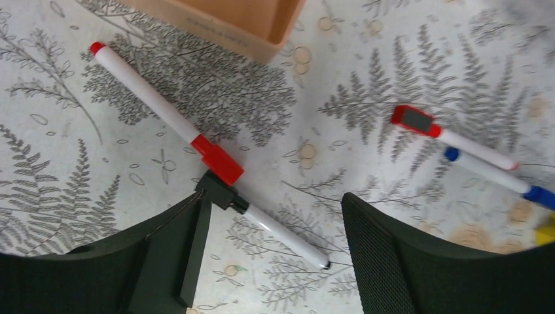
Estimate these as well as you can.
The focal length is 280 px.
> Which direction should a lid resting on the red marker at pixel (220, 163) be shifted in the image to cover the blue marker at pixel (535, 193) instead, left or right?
right
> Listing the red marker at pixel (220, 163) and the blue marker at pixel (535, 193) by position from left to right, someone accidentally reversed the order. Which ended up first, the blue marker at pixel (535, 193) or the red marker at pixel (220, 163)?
the blue marker
